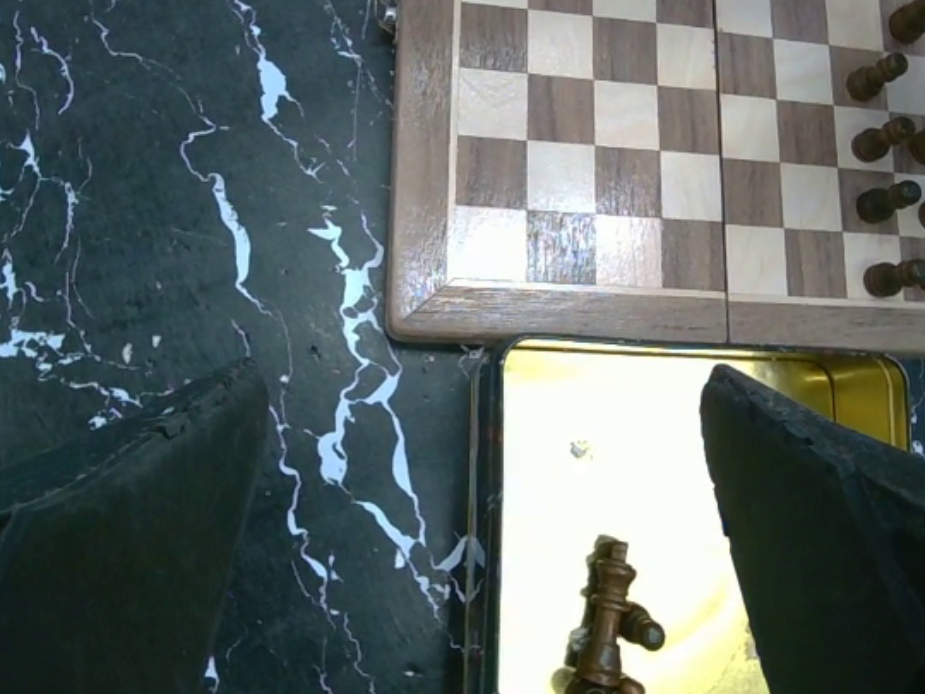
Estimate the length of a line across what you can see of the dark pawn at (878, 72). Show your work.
Actual span ≈ 2.8 cm
Edges: (850, 94), (901, 55)
Span in pixels = √((901 − 850)² + (94 − 55)²) = 64 px
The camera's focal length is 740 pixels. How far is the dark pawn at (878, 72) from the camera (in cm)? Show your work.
Distance from the camera = focal length × actual span / span in pixels = 740 × 2.8 / 64 = 32.4 cm
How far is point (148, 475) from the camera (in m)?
0.097
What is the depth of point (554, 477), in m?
0.313
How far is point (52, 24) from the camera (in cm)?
31.1
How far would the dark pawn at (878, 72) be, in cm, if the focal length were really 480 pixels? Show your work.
Distance from the camera = focal length × actual span / span in pixels = 480 × 2.8 / 64 = 21.0 cm
